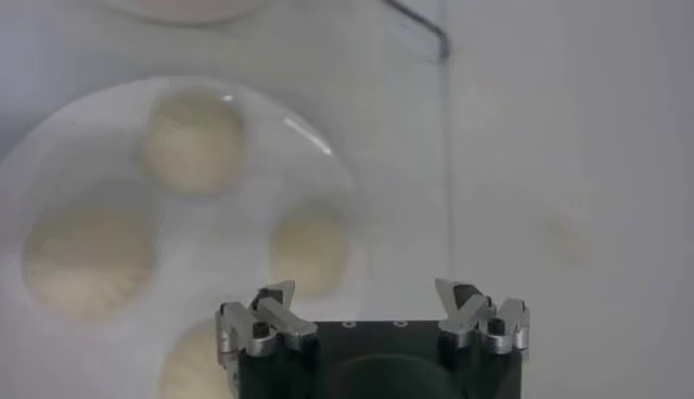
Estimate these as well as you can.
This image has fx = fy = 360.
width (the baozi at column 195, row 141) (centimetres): 8.6
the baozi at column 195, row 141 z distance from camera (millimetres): 335
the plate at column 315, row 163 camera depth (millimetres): 416
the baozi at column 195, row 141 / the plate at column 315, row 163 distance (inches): 5.2
